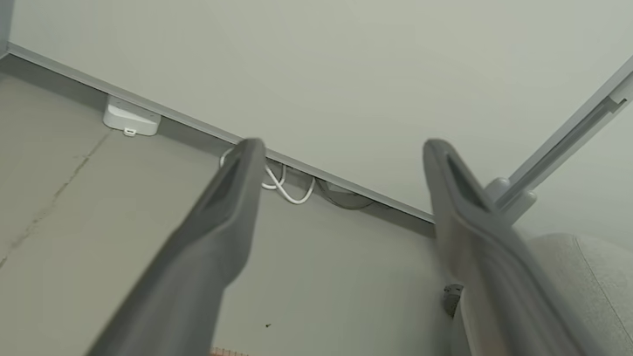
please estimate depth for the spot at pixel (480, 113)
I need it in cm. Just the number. 76.5
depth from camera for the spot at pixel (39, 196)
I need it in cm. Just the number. 64.6
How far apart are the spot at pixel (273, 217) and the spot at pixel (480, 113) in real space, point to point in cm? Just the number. 43.6
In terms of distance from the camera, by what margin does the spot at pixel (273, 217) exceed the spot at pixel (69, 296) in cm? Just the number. 25.3
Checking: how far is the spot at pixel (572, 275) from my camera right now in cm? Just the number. 57.0
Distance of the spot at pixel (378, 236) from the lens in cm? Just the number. 93.4
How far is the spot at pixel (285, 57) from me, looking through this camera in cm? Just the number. 70.4
